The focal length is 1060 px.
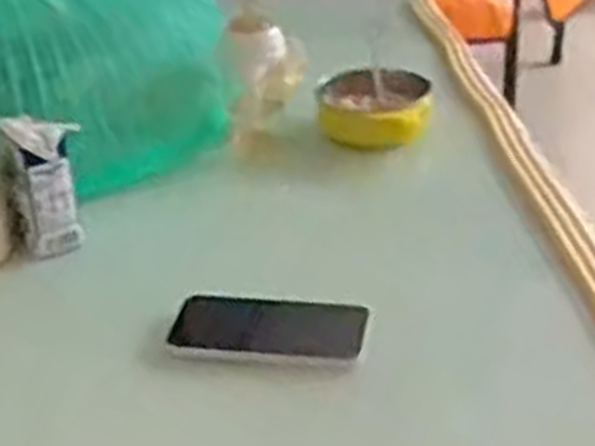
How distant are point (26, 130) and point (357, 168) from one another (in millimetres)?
354

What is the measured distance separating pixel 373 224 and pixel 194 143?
197 mm

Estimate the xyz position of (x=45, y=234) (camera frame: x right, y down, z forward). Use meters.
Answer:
(-0.207, 0.009, 0.886)

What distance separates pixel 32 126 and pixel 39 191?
53 millimetres

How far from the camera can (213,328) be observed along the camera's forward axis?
77.7cm

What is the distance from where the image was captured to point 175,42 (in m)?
1.10

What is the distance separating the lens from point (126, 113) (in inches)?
41.04

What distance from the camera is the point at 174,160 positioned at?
106.5 cm

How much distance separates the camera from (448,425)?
75.1 centimetres

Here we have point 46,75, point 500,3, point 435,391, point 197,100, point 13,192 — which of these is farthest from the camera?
point 500,3

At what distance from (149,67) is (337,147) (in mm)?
205

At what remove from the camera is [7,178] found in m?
0.89

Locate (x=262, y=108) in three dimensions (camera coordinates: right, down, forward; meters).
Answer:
(-0.034, -0.110, 1.026)

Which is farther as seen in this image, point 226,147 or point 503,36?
point 503,36

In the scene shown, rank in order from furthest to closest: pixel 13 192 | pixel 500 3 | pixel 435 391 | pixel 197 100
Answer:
pixel 500 3 > pixel 197 100 > pixel 13 192 > pixel 435 391

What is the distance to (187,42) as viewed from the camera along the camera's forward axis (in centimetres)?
111.0

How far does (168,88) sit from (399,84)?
23.4 cm

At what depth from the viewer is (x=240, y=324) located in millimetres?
777

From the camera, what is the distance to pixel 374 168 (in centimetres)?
106.7

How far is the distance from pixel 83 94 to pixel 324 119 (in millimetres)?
234

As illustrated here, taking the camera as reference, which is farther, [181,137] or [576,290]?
[181,137]

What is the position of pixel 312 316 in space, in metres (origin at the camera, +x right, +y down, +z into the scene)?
(0.011, 0.069, 0.776)

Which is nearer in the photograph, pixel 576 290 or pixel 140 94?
pixel 576 290
